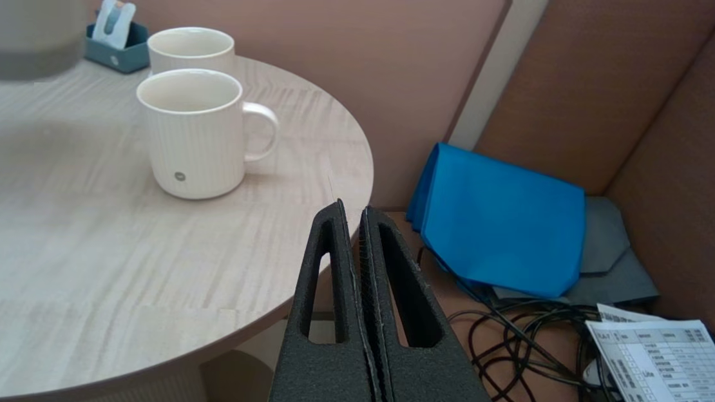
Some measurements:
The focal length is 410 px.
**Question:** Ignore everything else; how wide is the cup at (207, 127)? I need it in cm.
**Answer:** Probably around 11.9 centimetres.

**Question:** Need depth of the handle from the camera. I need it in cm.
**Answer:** The camera is 39.2 centimetres from the handle.

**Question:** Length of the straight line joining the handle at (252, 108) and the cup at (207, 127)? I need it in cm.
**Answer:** The distance is about 5.5 centimetres.

